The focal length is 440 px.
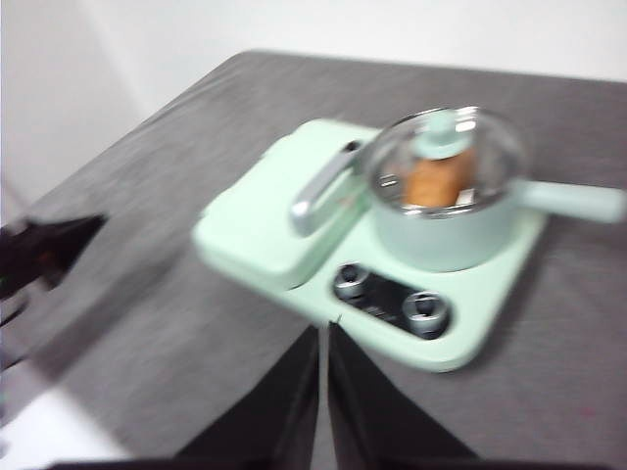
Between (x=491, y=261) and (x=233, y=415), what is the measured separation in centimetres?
41.0

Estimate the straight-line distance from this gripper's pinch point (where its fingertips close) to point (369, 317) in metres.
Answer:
0.319

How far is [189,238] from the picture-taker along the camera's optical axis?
66.2cm

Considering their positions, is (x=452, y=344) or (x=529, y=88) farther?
(x=529, y=88)

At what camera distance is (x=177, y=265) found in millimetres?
627

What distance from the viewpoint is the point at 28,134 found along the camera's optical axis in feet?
4.463

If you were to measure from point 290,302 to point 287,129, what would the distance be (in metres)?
0.413

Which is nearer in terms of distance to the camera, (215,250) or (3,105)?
(215,250)

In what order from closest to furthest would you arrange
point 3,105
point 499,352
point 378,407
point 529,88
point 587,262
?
point 378,407 → point 499,352 → point 587,262 → point 529,88 → point 3,105

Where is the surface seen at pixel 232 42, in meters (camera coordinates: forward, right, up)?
(1.123, -0.224, 0.484)

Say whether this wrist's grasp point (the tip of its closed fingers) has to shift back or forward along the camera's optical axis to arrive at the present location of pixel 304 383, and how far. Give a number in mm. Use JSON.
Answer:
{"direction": "back", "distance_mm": 35}

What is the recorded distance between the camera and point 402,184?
453 mm

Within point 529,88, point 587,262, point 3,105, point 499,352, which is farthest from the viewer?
point 3,105

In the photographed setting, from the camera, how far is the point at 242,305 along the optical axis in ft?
1.809

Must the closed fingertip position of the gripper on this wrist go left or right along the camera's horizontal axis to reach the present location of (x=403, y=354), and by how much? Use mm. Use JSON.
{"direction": "right", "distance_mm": 74}

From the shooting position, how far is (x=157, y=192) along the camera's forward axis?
30.12 inches

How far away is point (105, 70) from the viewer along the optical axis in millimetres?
1479

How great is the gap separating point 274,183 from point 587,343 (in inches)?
14.95

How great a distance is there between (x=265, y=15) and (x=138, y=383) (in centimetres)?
83.2

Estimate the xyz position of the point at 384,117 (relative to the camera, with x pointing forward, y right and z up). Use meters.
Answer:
(0.758, 0.108, 0.199)

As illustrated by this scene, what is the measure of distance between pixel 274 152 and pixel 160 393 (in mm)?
333

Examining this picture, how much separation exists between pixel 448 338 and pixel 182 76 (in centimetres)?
122.7

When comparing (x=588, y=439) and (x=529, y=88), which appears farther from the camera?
(x=529, y=88)

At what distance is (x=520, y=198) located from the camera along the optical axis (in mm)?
413

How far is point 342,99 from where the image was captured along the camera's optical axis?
832mm

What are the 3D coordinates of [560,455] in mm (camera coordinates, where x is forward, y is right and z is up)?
(365, 197, -183)

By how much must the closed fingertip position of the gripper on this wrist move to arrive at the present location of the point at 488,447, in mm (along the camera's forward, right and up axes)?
(258, 142, -155)
